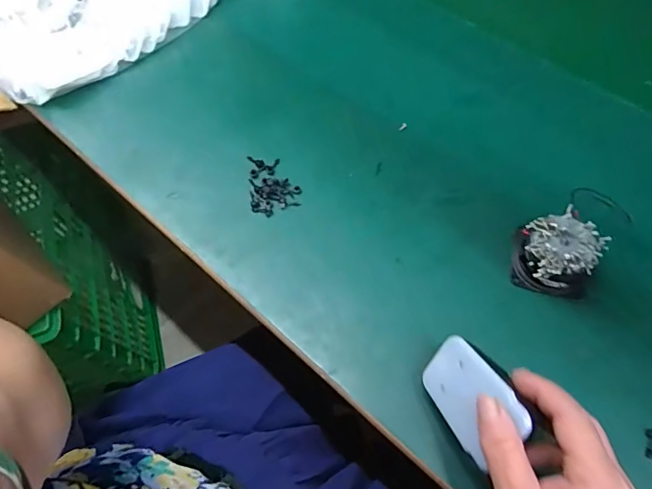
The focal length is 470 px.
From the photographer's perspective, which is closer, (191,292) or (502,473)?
(502,473)

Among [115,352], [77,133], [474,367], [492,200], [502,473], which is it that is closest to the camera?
[502,473]

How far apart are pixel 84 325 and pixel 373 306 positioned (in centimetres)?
64.8

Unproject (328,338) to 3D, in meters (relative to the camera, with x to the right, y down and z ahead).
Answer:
(0.002, 0.069, 0.342)

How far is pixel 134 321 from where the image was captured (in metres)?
1.000

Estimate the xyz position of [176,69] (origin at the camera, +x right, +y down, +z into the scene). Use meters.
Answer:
(-0.151, -0.177, 0.472)

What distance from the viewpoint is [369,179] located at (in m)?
0.396

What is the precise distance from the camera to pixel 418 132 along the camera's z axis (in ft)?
1.355

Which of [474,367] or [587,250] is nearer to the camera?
[474,367]

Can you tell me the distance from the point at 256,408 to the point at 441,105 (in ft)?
1.113

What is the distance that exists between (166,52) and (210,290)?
0.739 meters

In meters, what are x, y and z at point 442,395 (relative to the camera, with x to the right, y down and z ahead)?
(0.071, 0.093, 0.287)

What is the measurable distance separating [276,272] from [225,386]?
0.182 meters

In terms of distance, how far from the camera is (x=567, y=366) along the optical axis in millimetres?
316

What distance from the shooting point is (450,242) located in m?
0.364

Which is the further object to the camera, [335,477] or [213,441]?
[335,477]

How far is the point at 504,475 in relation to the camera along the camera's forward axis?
23.0 cm

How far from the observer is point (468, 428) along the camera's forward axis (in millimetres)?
268

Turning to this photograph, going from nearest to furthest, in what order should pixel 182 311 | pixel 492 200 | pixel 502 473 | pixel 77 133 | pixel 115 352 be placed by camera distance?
1. pixel 502 473
2. pixel 492 200
3. pixel 77 133
4. pixel 115 352
5. pixel 182 311

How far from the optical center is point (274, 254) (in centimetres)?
37.0

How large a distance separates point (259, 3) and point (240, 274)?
30.8 cm

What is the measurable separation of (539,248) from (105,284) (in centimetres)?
84.6

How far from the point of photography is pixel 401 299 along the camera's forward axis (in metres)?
0.351
